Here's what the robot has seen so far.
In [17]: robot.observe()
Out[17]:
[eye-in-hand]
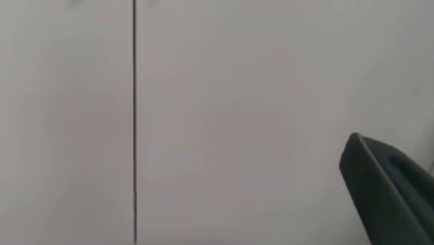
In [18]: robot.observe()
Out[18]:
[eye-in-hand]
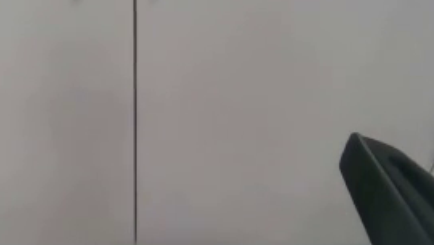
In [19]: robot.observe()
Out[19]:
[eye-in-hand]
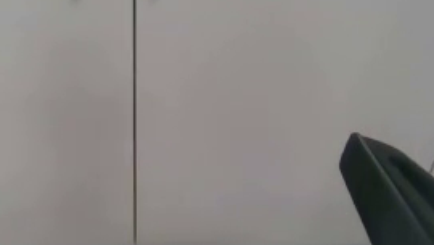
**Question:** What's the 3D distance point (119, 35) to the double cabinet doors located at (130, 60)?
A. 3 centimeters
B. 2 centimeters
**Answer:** A. 3 centimeters

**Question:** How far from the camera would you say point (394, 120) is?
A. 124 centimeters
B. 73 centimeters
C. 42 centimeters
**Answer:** B. 73 centimeters

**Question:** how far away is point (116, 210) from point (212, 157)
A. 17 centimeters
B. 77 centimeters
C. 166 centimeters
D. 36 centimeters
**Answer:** A. 17 centimeters

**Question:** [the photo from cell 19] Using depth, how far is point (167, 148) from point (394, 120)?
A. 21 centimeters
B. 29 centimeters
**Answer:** B. 29 centimeters

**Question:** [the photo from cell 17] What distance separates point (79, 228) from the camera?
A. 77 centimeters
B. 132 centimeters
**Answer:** A. 77 centimeters

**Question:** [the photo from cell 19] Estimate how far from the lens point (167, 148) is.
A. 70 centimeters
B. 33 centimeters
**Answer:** A. 70 centimeters

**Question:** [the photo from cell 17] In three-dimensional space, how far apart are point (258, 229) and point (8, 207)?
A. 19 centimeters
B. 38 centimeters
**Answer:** B. 38 centimeters

